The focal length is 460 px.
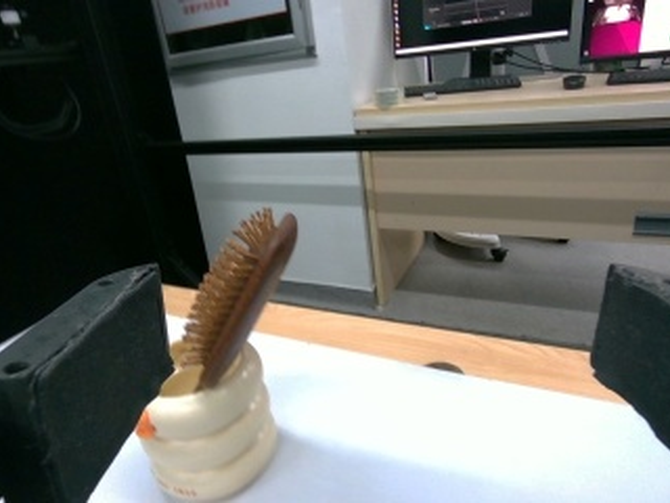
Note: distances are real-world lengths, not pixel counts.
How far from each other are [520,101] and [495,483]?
3.735 feet

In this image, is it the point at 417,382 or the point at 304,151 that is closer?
the point at 417,382

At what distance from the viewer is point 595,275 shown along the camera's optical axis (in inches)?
68.15

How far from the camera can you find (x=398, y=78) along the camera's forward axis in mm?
1780

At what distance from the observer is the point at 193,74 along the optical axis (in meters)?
1.614

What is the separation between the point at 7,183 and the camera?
132.8cm

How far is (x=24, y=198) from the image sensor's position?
4.490 feet

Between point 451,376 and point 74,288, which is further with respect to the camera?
point 74,288

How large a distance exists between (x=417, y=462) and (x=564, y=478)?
105 millimetres

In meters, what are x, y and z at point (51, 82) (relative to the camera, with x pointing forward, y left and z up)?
(1.413, 0.883, 0.525)

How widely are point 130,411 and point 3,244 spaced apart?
156.4 cm

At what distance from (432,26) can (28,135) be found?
1.361 metres

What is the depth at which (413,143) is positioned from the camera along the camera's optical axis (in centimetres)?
110.1

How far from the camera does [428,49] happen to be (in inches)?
64.51

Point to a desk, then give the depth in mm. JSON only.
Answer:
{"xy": [568, 177], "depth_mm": 1273}

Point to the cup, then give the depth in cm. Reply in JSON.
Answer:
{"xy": [208, 426], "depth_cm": 31.7}

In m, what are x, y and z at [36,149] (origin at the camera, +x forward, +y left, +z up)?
(1.389, 0.912, 0.311)

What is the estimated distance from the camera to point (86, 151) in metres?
1.510

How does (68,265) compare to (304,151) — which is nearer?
(304,151)
